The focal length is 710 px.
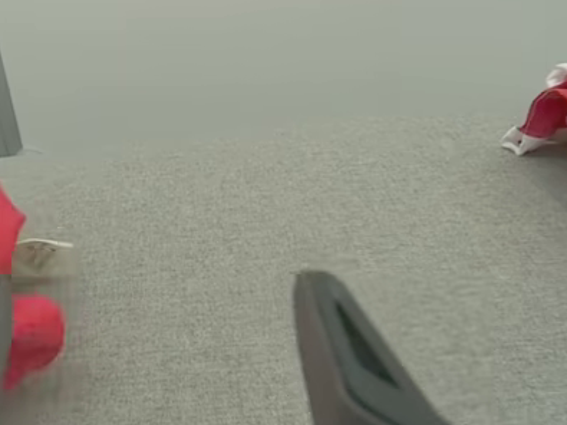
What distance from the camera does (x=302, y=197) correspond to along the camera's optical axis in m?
0.368

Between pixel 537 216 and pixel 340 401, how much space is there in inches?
11.19

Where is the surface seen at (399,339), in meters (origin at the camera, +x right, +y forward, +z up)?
(0.041, 0.274, -0.047)

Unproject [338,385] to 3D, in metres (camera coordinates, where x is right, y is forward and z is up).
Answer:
(0.006, 0.089, -0.021)

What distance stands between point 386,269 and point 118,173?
0.553 feet

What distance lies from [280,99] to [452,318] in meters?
0.508

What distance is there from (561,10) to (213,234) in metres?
0.567

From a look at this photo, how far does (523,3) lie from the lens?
0.759m

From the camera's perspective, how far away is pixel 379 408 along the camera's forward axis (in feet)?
0.277

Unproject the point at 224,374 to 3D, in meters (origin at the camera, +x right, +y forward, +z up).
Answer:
(-0.021, 0.254, -0.058)

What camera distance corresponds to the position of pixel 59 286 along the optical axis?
297mm

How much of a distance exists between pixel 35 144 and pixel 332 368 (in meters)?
0.711

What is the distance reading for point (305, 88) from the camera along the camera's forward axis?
76.2 cm

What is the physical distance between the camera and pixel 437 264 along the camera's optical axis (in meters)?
0.314

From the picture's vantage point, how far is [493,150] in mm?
416

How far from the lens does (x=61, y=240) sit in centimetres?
33.3

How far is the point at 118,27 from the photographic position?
0.695m
